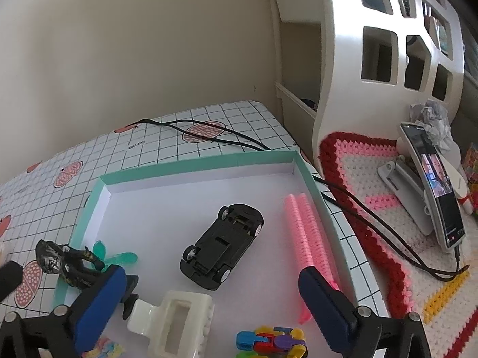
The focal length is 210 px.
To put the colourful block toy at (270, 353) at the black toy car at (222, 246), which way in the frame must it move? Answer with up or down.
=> Up.
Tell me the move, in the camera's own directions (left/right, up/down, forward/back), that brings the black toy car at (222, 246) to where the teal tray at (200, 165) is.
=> 1.9 cm to the left / 7.2 cm up / 7.6 cm forward.
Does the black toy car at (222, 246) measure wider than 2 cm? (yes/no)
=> Yes.
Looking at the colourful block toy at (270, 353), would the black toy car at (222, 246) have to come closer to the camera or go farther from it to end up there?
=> Closer.
